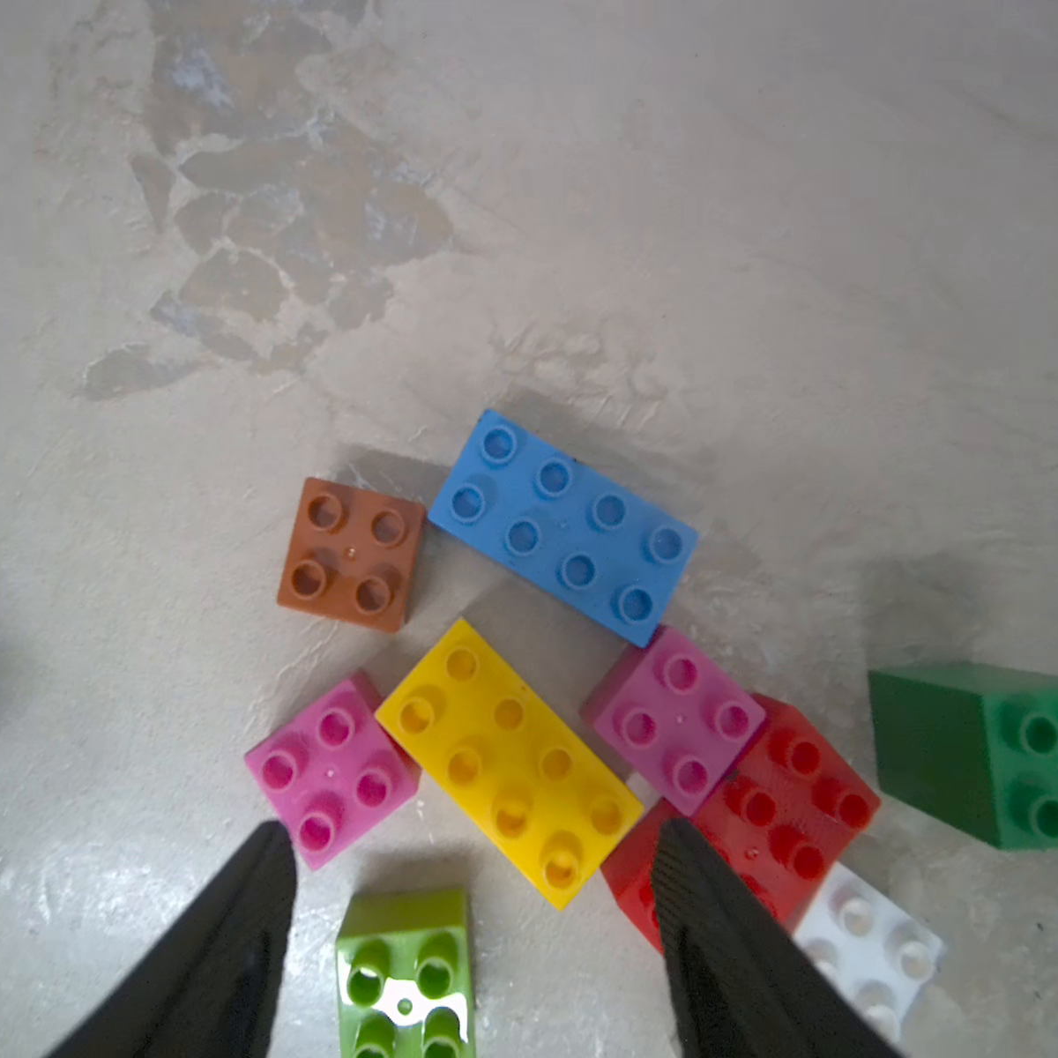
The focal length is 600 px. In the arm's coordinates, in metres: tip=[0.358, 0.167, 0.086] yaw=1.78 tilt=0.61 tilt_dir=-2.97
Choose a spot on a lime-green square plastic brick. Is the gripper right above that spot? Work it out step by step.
Lime-green square plastic brick: at (406, 971)
Where the gripper would land: (471, 776)
Error right in the picture: about -0.015 m
Error up in the picture: about -0.043 m
Picture right, in the arm's axes = (cos(yaw), sin(yaw)) = (cos(1.78), sin(1.78)) = (-0.208, 0.978)
Picture up, in the arm's axes = (-sin(yaw), cos(yaw)) = (-0.978, -0.208)
Move = error right * picture right + error up * picture up = -0.015 * (-0.208, 0.978) + (-0.043) * (-0.978, -0.208) = (0.045, -0.006) m
Goal = tip + move = (0.358, 0.167) + (0.045, -0.006) = (0.403, 0.161) m
Length of the move = sqrt(0.045^2 + (-0.006)^2) = 0.045 m
Lined up (within 0.02 m)? 0.045 >= 0.02, so no
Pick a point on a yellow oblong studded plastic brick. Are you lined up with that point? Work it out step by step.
Yellow oblong studded plastic brick: at (507, 766)
Where the gripper would land: (471, 776)
Error right in the picture: about 0.010 m
Error up in the picture: about 0.002 m
Picture right, in the arm's axes = (cos(yaw), sin(yaw)) = (cos(1.78), sin(1.78)) = (-0.208, 0.978)
Picture up, in the arm's axes = (-sin(yaw), cos(yaw)) = (-0.978, -0.208)
Move = error right * picture right + error up * picture up = 0.010 * (-0.208, 0.978) + 0.002 * (-0.978, -0.208) = (-0.004, 0.009) m
Goal = tip + move = (0.358, 0.167) + (-0.004, 0.009) = (0.354, 0.176) m
Length of the move = sqrt((-0.004)^2 + 0.009^2) = 0.010 m
Lined up (within 0.02 m)? 0.010 < 0.02, so yes
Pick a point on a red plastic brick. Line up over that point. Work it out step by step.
Red plastic brick: at (791, 805)
Where the gripper would land: (471, 776)
Error right in the picture: about 0.081 m
Error up in the picture: about -0.007 m
Picture right, in the arm's axes = (cos(yaw), sin(yaw)) = (cos(1.78), sin(1.78)) = (-0.208, 0.978)
Picture up, in the arm's axes = (-sin(yaw), cos(yaw)) = (-0.978, -0.208)
Move = error right * picture right + error up * picture up = 0.081 * (-0.208, 0.978) + (-0.007) * (-0.978, -0.208) = (-0.010, 0.081) m
Goal = tip + move = (0.358, 0.167) + (-0.010, 0.081) = (0.348, 0.248) m
Length of the move = sqrt((-0.010)^2 + 0.081^2) = 0.082 m
Lined up before the move (within 0.02 m)? 0.082 >= 0.02, so no
